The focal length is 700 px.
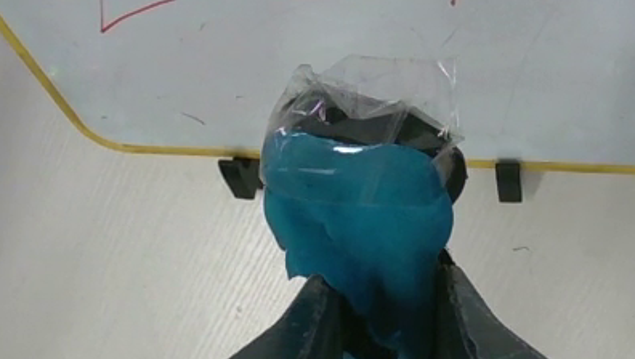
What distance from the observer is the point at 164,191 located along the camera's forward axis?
45.3 centimetres

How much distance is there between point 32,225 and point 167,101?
157 mm

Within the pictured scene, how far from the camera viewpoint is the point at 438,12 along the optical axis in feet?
0.96

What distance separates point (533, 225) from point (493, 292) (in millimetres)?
46

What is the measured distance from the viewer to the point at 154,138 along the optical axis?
421 millimetres

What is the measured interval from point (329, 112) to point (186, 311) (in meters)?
0.35

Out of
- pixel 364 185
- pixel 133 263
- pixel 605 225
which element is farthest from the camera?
pixel 133 263

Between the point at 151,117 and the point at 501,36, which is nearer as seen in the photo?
the point at 501,36

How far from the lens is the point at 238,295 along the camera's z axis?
0.44 meters

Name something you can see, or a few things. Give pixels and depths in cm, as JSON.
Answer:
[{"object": "blue eraser", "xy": [355, 213], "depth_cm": 12.0}]

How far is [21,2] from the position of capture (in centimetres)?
35.0

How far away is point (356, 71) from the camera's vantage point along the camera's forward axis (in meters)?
0.33

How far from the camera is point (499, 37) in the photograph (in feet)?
0.97

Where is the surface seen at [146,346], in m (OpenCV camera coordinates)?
(-0.109, 0.109, 0.460)

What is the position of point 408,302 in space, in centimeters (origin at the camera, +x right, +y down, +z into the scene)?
(1.7, 2.3, 13.0)

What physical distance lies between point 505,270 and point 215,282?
0.18 metres

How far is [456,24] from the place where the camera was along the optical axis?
0.30 meters

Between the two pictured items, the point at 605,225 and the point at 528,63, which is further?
the point at 605,225
